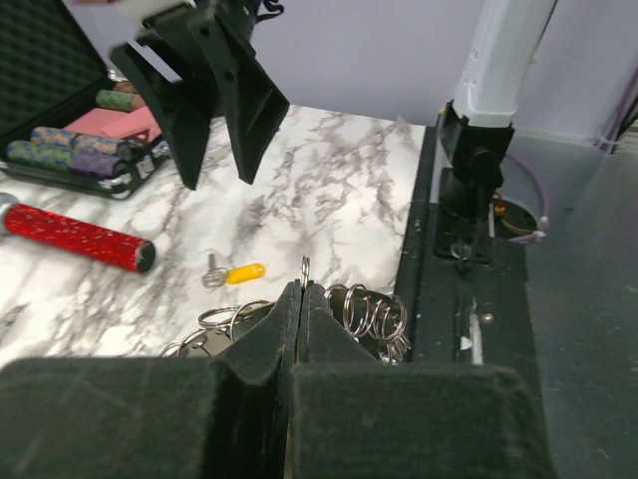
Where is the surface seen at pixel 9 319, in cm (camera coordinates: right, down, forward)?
(-32.4, 7.8, 40.1)

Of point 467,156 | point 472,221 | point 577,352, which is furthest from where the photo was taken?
point 472,221

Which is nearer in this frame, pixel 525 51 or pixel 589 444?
pixel 589 444

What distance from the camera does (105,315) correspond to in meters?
0.408

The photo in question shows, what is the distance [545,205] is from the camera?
56.1 centimetres

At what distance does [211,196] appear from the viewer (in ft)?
1.838

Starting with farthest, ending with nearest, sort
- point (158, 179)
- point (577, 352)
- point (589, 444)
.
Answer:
1. point (158, 179)
2. point (577, 352)
3. point (589, 444)

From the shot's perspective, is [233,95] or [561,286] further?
[561,286]

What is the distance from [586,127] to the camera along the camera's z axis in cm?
69.9

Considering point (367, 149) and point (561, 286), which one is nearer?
point (561, 286)

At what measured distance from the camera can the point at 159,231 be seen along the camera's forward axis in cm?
50.4

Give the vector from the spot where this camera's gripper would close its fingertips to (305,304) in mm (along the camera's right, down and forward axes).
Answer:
(1, 0, -30)

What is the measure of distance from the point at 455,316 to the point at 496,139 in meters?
0.201

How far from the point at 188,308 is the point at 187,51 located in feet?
0.828

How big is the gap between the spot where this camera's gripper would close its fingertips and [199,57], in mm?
244

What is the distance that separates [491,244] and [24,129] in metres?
0.712

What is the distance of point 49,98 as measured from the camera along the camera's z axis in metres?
0.648

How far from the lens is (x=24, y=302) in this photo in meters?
0.415

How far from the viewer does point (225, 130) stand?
698 millimetres

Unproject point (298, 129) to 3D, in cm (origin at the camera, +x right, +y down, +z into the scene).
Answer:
(-4.2, -20.9, 71.0)

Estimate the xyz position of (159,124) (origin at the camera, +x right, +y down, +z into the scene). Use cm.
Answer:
(-13.9, -10.3, 33.4)

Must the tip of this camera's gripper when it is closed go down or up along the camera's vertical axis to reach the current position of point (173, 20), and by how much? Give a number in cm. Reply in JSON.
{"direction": "up", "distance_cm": 17.9}

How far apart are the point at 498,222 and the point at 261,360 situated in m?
0.539

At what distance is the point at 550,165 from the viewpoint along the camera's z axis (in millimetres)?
646

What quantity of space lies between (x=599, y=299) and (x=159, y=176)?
608mm

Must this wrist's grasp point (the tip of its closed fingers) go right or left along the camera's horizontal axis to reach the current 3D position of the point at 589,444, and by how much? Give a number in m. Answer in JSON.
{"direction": "right", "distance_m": 0.237}

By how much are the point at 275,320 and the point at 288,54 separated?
0.763m
